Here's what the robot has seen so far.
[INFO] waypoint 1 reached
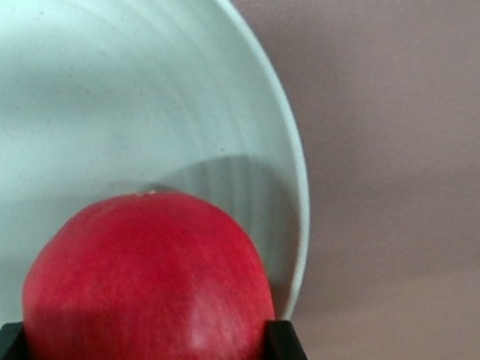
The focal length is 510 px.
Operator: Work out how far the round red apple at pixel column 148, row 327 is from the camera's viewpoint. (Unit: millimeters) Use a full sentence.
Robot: The round red apple at pixel column 148, row 327 lies at roughly 121 millimeters from the camera.
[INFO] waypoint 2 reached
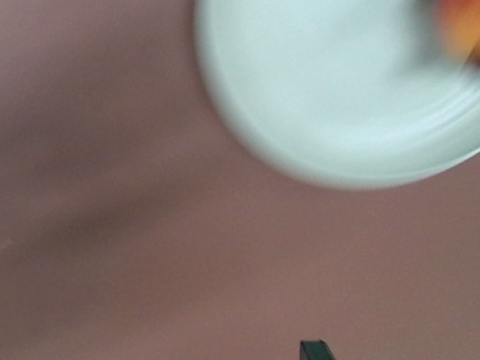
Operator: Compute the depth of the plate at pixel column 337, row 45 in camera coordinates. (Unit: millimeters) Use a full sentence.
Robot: As far as I can tell, the plate at pixel column 337, row 45 is 319 millimeters from the camera.
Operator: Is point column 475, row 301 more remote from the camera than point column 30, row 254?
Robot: yes
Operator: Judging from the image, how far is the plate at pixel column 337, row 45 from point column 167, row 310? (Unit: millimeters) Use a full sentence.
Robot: Measured in 3D, the distance from the plate at pixel column 337, row 45 to point column 167, row 310 is 242 millimeters.
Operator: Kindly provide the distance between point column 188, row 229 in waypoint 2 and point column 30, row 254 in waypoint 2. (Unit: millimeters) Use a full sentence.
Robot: The 3D distance between point column 188, row 229 in waypoint 2 and point column 30, row 254 in waypoint 2 comes to 123 millimeters.
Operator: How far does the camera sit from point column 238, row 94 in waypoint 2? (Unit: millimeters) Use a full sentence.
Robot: The distance from the camera to point column 238, row 94 in waypoint 2 is 320 millimeters.
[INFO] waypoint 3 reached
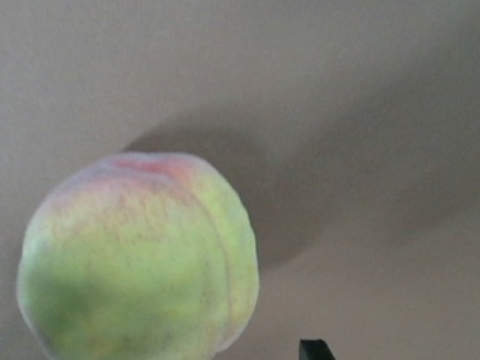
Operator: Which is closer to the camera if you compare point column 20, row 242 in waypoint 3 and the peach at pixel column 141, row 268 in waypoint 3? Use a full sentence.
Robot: Of point column 20, row 242 in waypoint 3 and the peach at pixel column 141, row 268 in waypoint 3, nearest the camera position is the peach at pixel column 141, row 268 in waypoint 3.
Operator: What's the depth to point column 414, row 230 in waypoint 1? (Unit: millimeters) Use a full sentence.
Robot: Point column 414, row 230 in waypoint 1 is at a depth of 195 millimeters.
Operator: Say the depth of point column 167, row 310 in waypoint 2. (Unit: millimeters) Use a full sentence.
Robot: Looking through the camera, point column 167, row 310 in waypoint 2 is about 412 millimeters away.
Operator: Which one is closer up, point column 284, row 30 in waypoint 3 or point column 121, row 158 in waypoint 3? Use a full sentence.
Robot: Out of point column 284, row 30 in waypoint 3 and point column 121, row 158 in waypoint 3, closest to the camera is point column 121, row 158 in waypoint 3.
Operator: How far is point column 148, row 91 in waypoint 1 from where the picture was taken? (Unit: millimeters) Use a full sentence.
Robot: The distance between the lens and point column 148, row 91 in waypoint 1 is 165 millimeters.
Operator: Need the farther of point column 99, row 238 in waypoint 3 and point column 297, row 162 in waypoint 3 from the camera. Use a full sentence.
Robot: Between point column 99, row 238 in waypoint 3 and point column 297, row 162 in waypoint 3, the more distant from the lens is point column 297, row 162 in waypoint 3.
